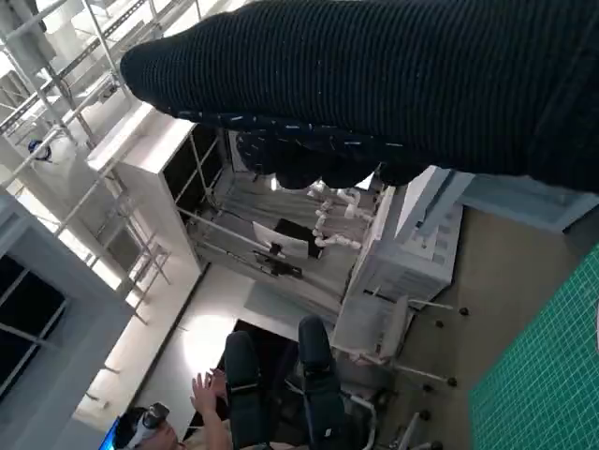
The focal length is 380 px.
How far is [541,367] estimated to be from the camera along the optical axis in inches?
17.65

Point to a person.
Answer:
[211,403]

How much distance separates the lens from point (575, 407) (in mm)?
378

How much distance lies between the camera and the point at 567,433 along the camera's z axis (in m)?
0.378

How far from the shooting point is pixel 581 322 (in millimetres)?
408

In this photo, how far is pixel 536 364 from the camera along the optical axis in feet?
1.507

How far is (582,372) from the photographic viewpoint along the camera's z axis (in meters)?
0.383
